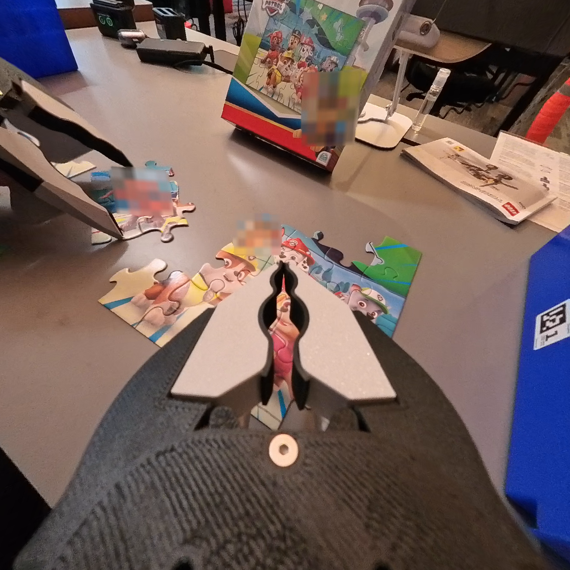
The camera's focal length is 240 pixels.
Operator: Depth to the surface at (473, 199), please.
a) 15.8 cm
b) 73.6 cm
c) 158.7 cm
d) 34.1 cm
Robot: d)
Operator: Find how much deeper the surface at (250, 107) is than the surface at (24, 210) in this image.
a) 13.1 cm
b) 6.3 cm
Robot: a)
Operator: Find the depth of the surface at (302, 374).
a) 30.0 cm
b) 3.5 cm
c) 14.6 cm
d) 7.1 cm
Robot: d)
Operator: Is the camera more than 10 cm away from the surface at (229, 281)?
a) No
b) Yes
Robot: b)
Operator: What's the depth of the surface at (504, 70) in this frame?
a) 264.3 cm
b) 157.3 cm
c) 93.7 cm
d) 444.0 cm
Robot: b)
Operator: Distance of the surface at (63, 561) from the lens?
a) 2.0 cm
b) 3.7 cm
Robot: b)
